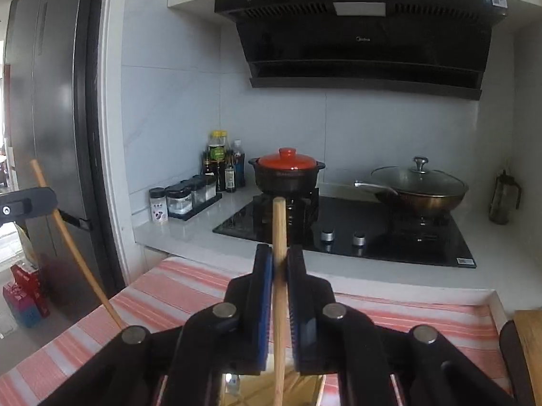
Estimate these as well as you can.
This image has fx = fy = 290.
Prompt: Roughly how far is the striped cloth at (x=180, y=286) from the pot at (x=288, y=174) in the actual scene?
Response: 45.3 centimeters

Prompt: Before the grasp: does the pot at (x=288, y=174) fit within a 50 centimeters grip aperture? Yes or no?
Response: yes

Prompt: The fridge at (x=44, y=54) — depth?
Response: 80.9 centimeters

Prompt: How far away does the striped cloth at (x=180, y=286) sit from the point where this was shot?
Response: 66.0 centimeters

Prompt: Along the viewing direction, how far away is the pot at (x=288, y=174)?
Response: 89.2 centimeters

